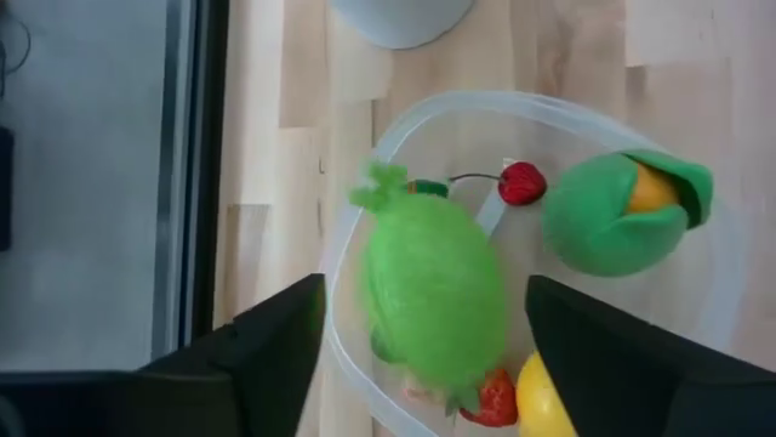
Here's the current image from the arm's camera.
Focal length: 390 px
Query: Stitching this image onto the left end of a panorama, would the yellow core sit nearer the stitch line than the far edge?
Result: Yes
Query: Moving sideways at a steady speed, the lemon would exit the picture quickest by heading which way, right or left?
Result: Right
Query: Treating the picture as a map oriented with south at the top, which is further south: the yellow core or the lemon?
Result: The yellow core
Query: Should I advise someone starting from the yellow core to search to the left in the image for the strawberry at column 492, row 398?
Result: Yes
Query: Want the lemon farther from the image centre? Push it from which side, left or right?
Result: Left
